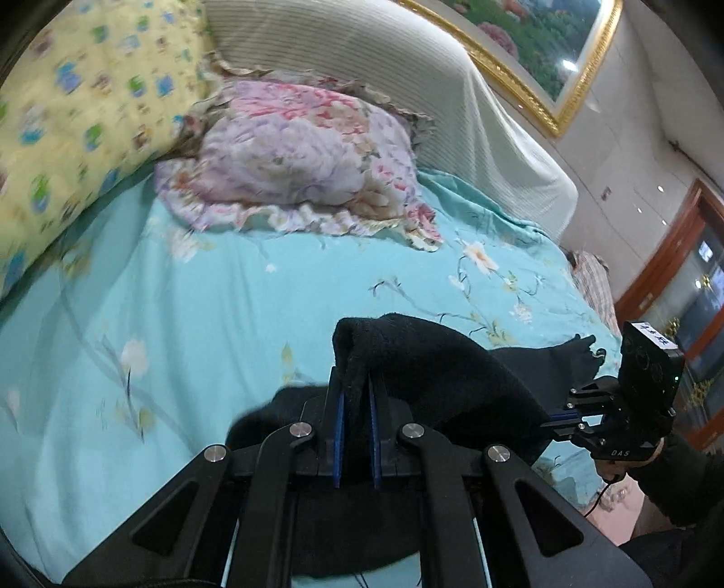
Operator: Find how much deeper point (323, 358) is than point (317, 483) in this image. (in mm)
Robot: Approximately 175 mm.
Operator: Point (493, 176) closer than point (593, 338)? (Y/N)
Robot: N.
Operator: Estimate the distance between the camera and point (369, 123). (in mm)
Robot: Approximately 380 mm.
Operator: Give an estimate of the distance between point (323, 358) and point (276, 185). (in mm)
Robot: Approximately 227 mm.
Operator: Measure how much further back point (567, 135) is relative to point (276, 185). (in mm)
Robot: Approximately 456 mm.
Operator: Point (593, 338) to point (567, 135), how far in mm?
Robot: Approximately 956 mm.
